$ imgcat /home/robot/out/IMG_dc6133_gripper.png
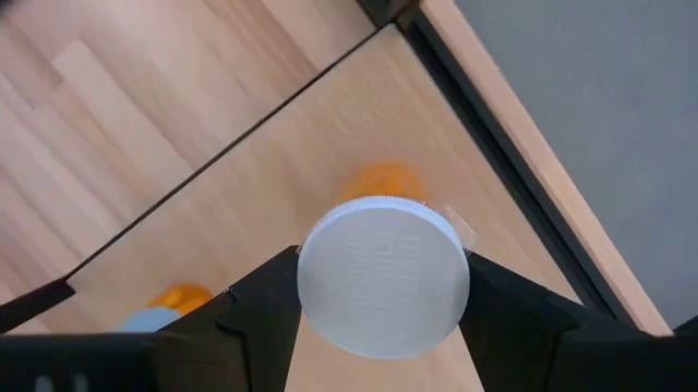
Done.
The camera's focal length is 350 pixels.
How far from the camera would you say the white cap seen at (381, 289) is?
9.2 cm
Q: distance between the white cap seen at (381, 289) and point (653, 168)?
103.6 cm
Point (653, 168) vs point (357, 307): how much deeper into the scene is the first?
73.7 cm
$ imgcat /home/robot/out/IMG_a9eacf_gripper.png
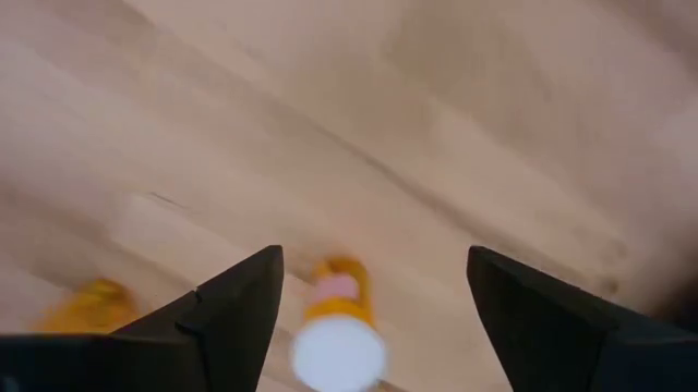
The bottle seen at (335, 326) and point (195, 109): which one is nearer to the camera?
the bottle seen at (335, 326)
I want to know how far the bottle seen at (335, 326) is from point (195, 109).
13.3 cm
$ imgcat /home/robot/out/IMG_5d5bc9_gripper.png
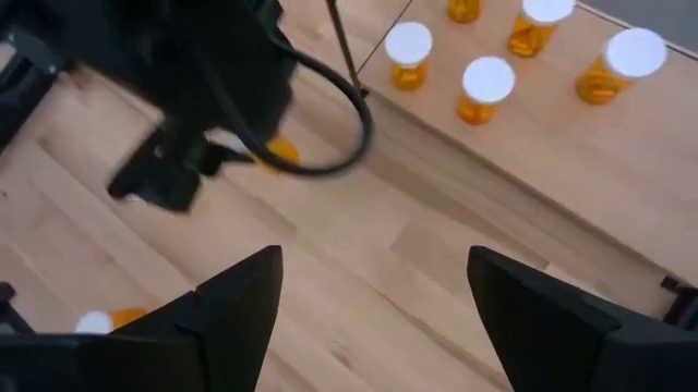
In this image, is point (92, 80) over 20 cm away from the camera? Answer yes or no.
yes
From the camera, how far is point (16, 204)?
53.5 cm
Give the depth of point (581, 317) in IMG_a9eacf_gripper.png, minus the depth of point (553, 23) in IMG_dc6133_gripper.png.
-71.8 cm
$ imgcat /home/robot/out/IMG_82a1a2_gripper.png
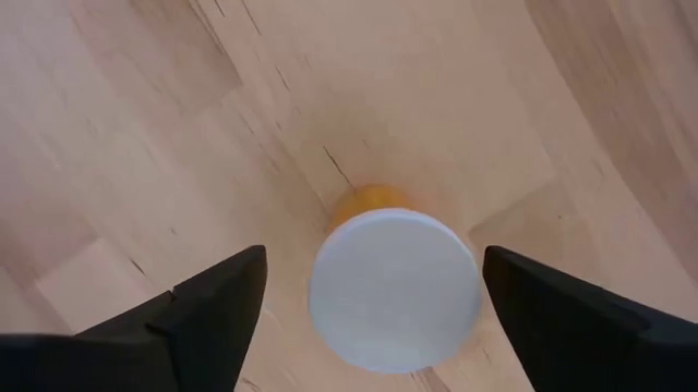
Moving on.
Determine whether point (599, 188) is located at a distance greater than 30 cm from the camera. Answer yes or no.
no
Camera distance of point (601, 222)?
15.5 cm
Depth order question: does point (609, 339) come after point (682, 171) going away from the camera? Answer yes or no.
no
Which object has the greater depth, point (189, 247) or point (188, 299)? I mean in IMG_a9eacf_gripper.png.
point (189, 247)
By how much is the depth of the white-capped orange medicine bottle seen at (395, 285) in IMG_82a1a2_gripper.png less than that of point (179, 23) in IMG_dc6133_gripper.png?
11.0 cm
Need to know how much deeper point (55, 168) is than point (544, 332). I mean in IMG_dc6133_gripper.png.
15.1 cm
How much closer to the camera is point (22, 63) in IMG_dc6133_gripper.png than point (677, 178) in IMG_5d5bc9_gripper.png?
13.4 cm
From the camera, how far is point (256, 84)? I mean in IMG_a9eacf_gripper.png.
18.2 cm
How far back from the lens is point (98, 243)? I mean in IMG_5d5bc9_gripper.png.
49.6 cm
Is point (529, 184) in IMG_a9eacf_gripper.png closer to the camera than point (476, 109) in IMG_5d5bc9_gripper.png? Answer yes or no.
yes
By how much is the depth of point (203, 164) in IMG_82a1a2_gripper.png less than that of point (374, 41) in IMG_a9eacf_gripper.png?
2.6 cm
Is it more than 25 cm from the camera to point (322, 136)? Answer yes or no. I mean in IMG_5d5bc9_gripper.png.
yes
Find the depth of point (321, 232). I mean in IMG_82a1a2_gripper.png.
15.5 cm
